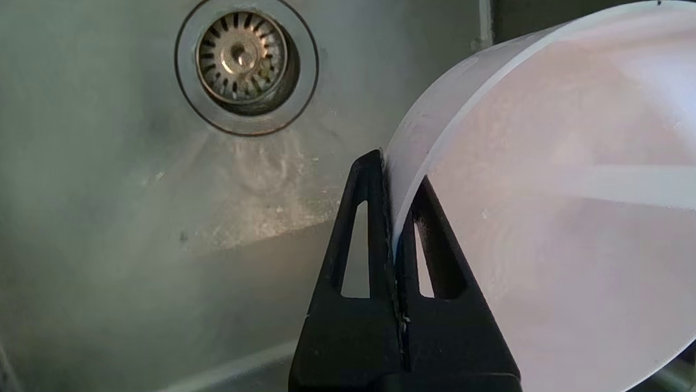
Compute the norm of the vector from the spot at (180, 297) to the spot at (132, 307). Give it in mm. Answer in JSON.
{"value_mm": 37}

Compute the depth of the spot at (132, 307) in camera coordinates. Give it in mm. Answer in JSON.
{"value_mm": 352}

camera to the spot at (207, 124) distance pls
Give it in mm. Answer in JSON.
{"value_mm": 346}

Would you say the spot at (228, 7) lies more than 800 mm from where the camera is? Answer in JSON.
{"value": false}

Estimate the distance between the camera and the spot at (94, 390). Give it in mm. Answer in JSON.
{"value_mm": 355}

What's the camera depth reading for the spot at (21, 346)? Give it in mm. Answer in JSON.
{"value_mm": 327}

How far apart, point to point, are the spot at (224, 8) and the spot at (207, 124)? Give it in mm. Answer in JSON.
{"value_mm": 91}

